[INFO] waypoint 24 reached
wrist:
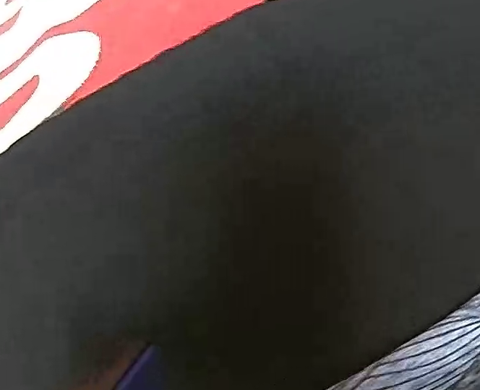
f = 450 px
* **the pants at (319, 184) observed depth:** 122 mm
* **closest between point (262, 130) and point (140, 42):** Point (262, 130)
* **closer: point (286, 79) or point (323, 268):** Point (323, 268)
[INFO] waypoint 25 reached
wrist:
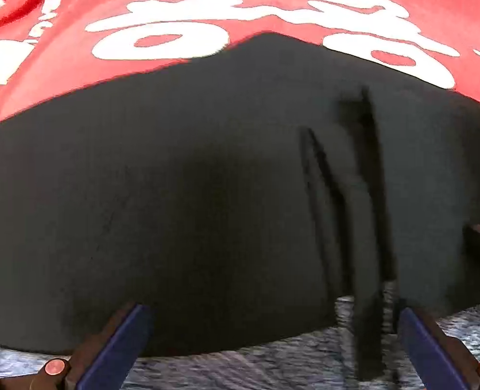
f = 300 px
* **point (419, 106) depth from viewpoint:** 148 mm
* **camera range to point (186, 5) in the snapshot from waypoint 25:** 263 mm
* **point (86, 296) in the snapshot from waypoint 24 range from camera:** 131 mm
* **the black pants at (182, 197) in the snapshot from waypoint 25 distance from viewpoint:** 134 mm
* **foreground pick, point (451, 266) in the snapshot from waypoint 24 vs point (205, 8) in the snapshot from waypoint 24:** Point (451, 266) in the snapshot from waypoint 24
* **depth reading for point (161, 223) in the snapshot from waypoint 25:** 129 mm
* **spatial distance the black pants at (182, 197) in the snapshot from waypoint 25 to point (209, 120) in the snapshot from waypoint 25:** 43 mm
